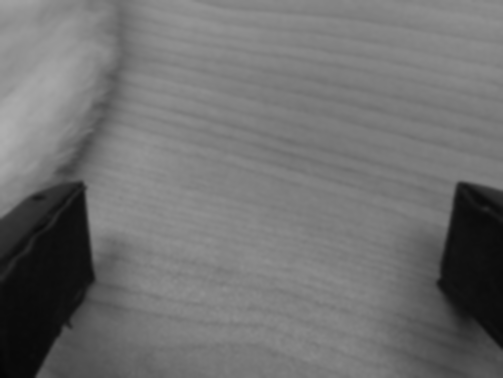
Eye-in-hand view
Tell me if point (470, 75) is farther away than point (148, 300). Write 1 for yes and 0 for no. 1
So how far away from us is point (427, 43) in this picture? 5.4 inches
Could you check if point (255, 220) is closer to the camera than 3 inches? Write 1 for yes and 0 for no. 0
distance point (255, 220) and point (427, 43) 3.2 inches
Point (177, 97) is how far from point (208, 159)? 0.9 inches
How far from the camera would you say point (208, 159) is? 4.5 inches
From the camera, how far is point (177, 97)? 4.8 inches
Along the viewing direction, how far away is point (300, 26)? 5.4 inches
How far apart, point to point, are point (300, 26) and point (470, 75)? 2.1 inches
